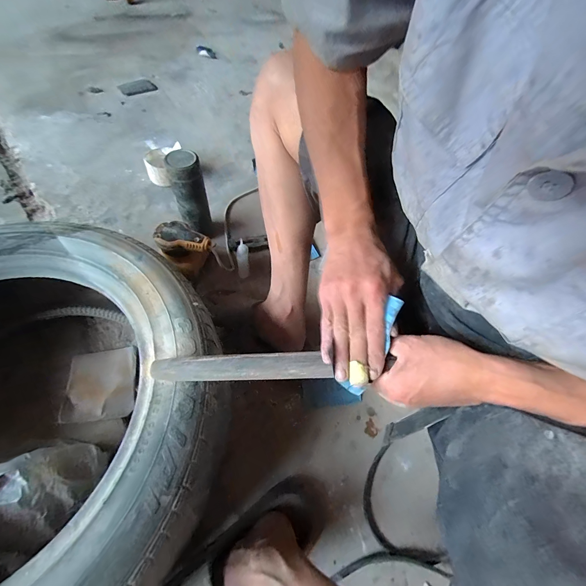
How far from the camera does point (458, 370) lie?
0.259 metres

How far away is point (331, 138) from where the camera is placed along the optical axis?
1.066ft

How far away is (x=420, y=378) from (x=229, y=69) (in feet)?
4.570

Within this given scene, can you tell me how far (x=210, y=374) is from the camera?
34.4cm

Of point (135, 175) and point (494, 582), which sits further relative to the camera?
point (135, 175)

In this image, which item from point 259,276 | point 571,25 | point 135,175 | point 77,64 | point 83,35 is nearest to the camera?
point 571,25

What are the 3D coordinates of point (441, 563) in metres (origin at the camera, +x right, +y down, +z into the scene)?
(0.228, 0.414, 0.455)

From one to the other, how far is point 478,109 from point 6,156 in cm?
120.3

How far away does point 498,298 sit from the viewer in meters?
0.198

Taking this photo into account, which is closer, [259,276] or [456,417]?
[456,417]

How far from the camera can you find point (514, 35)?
15.8 cm

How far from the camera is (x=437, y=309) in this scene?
0.319 m

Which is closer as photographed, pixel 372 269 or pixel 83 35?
pixel 372 269

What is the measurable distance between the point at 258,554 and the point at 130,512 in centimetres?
17.8

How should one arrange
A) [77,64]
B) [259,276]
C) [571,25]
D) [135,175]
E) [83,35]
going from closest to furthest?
[571,25], [259,276], [135,175], [77,64], [83,35]

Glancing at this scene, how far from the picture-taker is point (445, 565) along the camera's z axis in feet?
1.481

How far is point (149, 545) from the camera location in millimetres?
295

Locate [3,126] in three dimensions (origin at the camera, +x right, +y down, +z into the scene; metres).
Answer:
(-0.905, -0.519, 0.928)

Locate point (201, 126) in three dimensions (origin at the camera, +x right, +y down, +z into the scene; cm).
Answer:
(-30.8, -55.9, 99.5)

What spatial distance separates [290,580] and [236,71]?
1484mm

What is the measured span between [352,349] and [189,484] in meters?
0.233

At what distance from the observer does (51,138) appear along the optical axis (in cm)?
90.2

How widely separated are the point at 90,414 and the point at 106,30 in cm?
166.2
